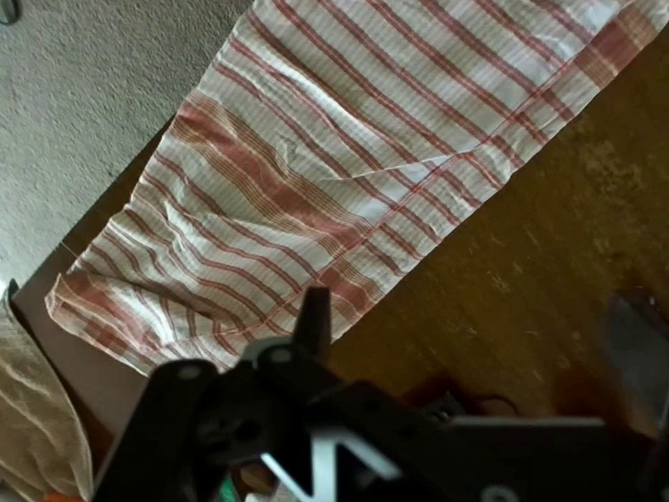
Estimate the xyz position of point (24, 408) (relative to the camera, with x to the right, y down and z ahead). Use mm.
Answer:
(-457, 233, 789)

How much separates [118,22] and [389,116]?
1.105 metres

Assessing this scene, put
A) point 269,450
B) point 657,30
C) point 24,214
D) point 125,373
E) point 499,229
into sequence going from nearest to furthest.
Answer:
point 269,450 < point 657,30 < point 499,229 < point 125,373 < point 24,214

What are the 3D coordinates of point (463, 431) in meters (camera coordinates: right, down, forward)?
(0.025, 0.034, 0.096)

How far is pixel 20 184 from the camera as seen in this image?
5.286 feet

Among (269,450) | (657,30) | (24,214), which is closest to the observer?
(269,450)

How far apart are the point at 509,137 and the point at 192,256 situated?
1.186 feet

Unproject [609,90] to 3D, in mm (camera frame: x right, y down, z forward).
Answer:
(236, -138, 425)

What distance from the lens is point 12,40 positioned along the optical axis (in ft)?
4.564

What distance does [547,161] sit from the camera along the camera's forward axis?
466 millimetres

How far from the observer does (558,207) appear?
1.584 ft

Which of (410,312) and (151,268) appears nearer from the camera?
(410,312)

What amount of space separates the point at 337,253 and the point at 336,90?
0.173 m

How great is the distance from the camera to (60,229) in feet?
5.441

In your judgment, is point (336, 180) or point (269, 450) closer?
point (269, 450)

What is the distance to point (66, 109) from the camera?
145.4 cm

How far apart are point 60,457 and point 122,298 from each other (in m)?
0.361

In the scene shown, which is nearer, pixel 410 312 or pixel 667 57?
pixel 667 57

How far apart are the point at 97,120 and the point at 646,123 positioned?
1393mm

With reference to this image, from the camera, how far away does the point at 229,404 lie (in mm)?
112

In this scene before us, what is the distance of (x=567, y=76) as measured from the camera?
1.392 feet

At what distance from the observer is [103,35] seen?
132.9 centimetres

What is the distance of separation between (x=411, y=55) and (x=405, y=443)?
0.422 metres
